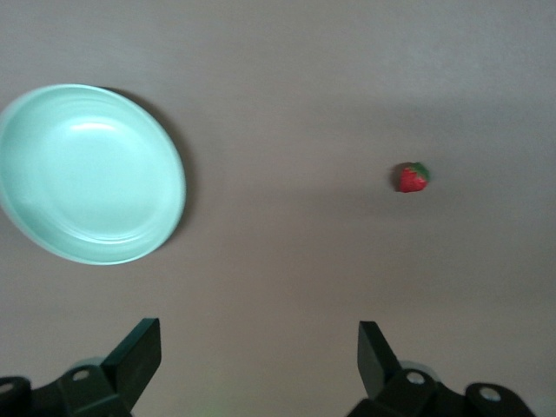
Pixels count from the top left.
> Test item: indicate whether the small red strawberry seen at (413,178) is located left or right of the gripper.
right
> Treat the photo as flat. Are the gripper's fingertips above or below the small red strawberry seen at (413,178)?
below
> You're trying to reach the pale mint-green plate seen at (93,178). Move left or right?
left
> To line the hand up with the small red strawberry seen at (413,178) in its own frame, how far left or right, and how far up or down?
15.5 cm right; 8.1 cm up
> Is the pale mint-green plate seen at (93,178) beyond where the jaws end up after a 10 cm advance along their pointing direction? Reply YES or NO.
YES
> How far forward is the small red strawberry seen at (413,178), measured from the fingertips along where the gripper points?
21.0 cm
